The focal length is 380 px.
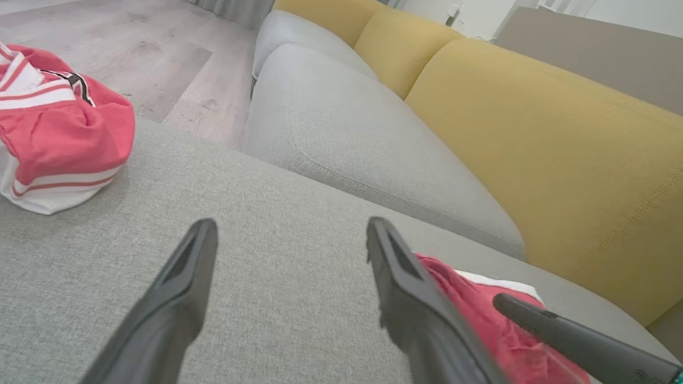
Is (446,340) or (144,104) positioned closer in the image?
(446,340)

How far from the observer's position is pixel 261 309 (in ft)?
0.79

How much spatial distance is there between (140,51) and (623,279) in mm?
1860

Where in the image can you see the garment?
(539, 362)

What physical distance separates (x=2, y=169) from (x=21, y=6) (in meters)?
1.84

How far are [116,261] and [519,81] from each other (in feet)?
3.84

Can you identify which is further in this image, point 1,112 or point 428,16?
point 428,16

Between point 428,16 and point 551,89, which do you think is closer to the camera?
point 551,89

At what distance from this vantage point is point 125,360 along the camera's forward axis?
0.06 m

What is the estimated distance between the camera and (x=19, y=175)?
0.624 ft

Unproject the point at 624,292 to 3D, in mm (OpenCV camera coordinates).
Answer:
(555, 198, 806)

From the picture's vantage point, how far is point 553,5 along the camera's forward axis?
1.81m

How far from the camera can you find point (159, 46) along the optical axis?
182.5 centimetres

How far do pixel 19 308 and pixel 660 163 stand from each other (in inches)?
36.31

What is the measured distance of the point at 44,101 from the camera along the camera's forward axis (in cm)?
22.0

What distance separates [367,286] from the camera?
0.32 m

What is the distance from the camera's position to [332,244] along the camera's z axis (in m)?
0.34

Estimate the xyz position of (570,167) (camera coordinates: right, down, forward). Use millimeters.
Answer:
(482, -52, 868)
